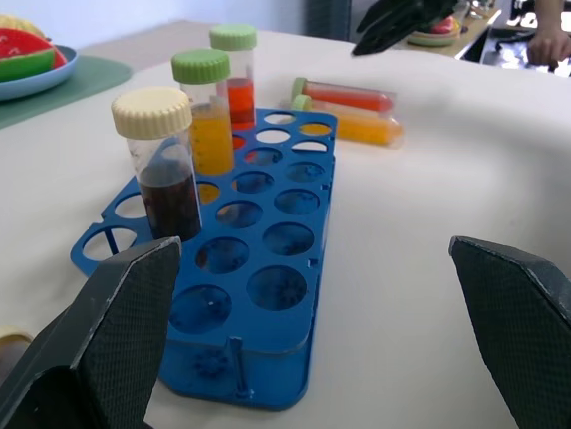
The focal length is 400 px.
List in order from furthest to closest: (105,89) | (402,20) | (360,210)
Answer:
(105,89)
(402,20)
(360,210)

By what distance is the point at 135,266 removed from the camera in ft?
0.24

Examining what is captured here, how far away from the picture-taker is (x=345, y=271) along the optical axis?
0.26 meters

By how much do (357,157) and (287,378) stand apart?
239 mm

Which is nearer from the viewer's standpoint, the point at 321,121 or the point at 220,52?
the point at 220,52

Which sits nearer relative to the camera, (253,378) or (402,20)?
(253,378)

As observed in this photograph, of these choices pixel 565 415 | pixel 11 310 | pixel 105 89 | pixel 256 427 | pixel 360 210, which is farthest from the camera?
pixel 105 89

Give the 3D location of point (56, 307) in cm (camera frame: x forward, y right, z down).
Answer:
(22.8, -13.5, 5.5)

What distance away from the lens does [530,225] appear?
11.67 inches

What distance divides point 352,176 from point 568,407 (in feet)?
0.97

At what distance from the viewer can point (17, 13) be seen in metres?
0.61

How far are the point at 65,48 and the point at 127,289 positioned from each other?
0.63m

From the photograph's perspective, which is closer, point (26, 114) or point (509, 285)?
point (509, 285)

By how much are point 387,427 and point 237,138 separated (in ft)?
0.74

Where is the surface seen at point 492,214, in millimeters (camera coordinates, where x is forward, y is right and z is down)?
(308, 162, 0)

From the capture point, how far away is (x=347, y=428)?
17.8 centimetres

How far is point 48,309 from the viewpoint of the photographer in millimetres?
227

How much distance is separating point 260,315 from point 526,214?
0.25m

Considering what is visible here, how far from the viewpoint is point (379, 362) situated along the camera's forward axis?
205mm

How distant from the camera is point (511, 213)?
0.31 metres

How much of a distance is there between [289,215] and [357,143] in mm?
199

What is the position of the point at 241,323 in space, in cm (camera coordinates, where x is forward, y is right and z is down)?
(16.8, -1.9, 4.7)

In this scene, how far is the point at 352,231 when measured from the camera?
11.39 inches
